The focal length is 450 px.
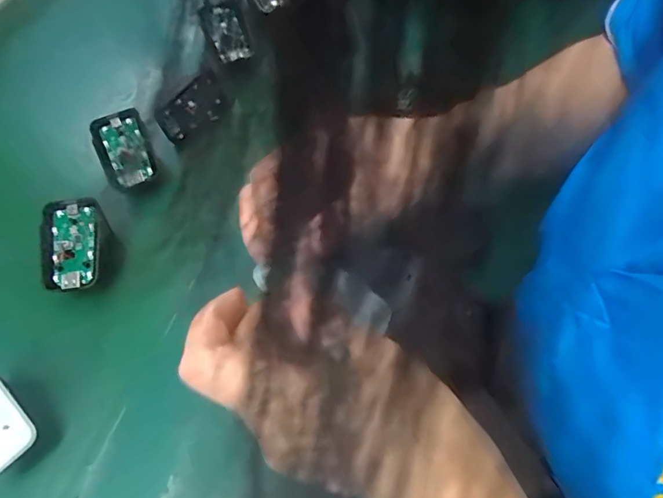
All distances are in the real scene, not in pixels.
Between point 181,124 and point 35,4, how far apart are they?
1.123 ft

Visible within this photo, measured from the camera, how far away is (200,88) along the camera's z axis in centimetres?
41.1

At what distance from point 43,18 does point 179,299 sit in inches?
18.47

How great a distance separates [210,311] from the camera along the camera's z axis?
0.175 meters

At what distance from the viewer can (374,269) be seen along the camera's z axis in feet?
0.971

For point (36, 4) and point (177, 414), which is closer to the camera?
point (177, 414)

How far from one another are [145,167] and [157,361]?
57.7cm

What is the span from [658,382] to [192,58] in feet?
2.792

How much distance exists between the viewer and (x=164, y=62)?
77.1 cm

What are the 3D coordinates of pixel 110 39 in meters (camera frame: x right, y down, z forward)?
(-0.328, -0.310, 0.663)

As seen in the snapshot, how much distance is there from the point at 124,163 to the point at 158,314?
51.5cm

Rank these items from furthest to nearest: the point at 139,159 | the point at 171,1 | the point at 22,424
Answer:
the point at 171,1 > the point at 139,159 > the point at 22,424

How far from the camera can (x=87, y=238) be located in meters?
0.332

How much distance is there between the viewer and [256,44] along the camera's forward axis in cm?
45.2

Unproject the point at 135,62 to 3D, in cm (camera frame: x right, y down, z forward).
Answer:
(-31.8, -30.0, 72.3)

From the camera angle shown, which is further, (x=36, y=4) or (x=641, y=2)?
(x=36, y=4)

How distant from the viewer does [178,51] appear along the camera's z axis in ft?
2.573

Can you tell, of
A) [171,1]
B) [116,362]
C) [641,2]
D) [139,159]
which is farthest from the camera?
[116,362]

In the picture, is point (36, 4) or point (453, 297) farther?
point (36, 4)

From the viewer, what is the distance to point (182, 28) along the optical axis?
78.0cm

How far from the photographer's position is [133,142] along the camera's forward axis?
38.2 centimetres

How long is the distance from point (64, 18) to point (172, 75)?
22.6 centimetres

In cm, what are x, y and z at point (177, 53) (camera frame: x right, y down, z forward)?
(-27.1, -34.0, 78.4)
